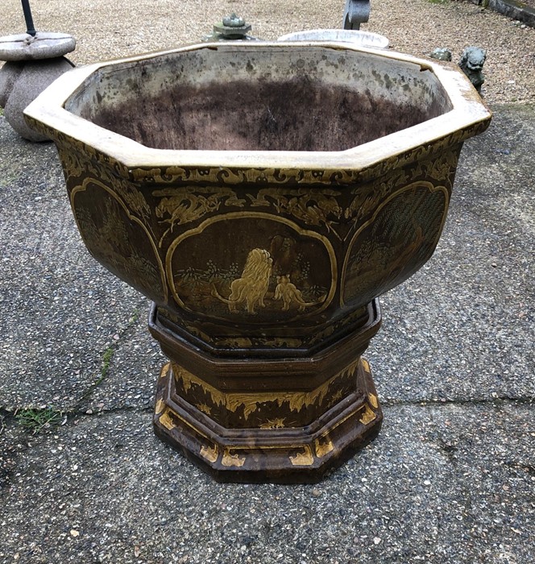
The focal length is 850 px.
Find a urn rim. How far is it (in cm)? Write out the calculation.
Position in the image: (279, 160)
Edge pixels: (31, 125), (488, 118)
Apparent size = sqrt((488 - 31)**2 + (125 - 118)**2) = 457 px
Physical size ~ 73.3 cm
Depth = focal length * physical size / apparent size = 850 * 73.3 / 457 = 136.3 cm
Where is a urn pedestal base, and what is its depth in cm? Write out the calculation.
Position in the image: (268, 408)
Edge pixels: (155, 410), (379, 407)
Apparent size = sqrt((379 - 155)**2 + (410 - 407)**2) = 224 px
Physical size ~ 46.3 cm
Depth = focal length * physical size / apparent size = 850 * 46.3 / 224 = 175.7 cm
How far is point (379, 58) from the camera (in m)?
1.79
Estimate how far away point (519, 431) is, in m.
1.87
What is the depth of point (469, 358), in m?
2.09
